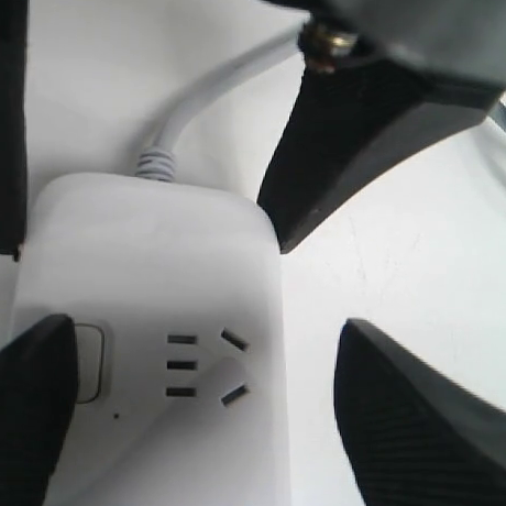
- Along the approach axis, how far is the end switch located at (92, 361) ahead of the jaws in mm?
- 11 millimetres
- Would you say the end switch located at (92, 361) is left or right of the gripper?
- left
